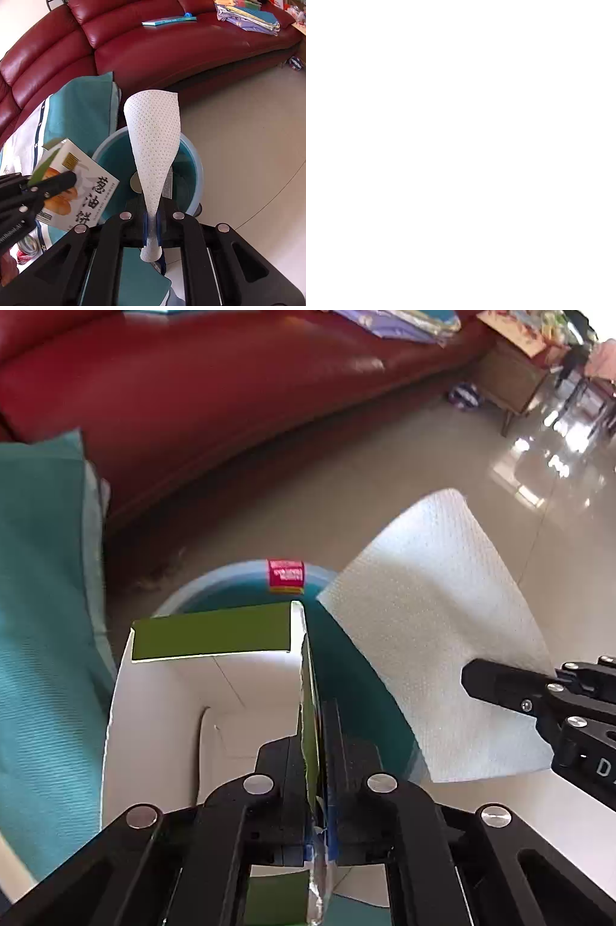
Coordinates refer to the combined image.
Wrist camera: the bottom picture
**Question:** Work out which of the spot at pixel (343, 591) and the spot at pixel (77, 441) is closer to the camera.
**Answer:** the spot at pixel (343, 591)

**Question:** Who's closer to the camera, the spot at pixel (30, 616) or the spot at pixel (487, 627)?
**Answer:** the spot at pixel (487, 627)

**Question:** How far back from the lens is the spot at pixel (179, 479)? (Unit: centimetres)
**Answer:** 46 cm

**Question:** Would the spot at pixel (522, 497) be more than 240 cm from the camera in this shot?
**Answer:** no

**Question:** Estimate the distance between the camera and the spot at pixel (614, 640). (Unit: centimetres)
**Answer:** 99 cm

